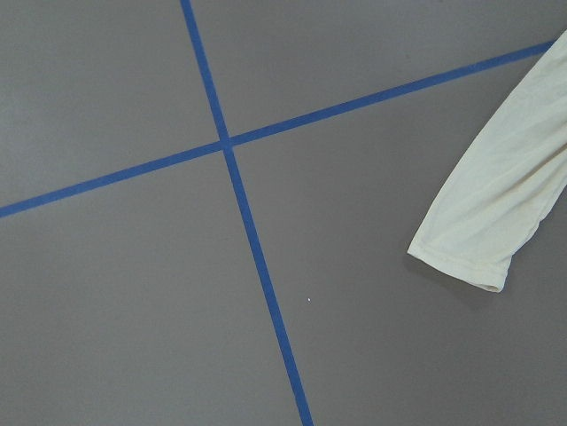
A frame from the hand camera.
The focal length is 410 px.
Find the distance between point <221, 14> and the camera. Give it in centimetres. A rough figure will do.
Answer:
Close to 44 cm.
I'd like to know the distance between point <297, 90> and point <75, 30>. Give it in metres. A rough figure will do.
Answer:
Looks like 0.24 m.
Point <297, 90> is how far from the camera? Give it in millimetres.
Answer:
Roughly 426 mm.
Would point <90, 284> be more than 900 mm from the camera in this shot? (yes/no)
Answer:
no
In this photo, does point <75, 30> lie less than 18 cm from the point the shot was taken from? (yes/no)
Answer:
no
